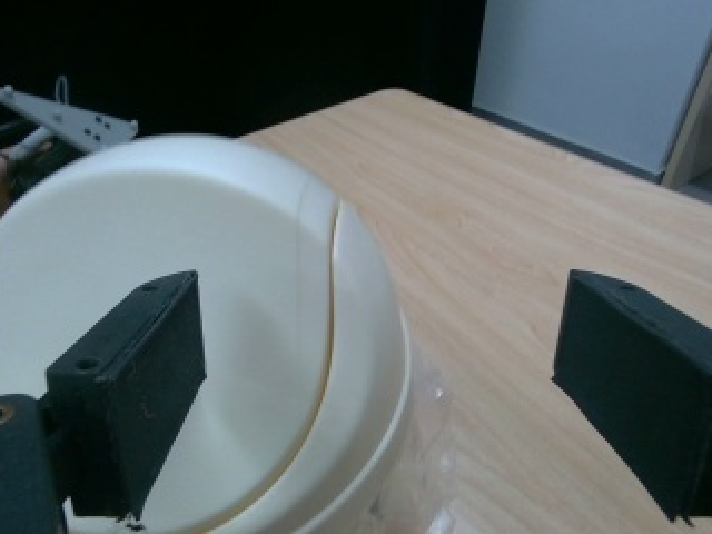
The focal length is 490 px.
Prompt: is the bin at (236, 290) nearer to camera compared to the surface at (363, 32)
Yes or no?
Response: Yes

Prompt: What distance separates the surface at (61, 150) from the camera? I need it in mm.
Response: 327 mm

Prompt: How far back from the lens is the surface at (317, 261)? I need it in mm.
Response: 115 mm

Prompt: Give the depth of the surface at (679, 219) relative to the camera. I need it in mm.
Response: 421 mm

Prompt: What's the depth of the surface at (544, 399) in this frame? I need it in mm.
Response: 290 mm

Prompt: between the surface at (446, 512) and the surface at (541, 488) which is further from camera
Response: The surface at (541, 488)

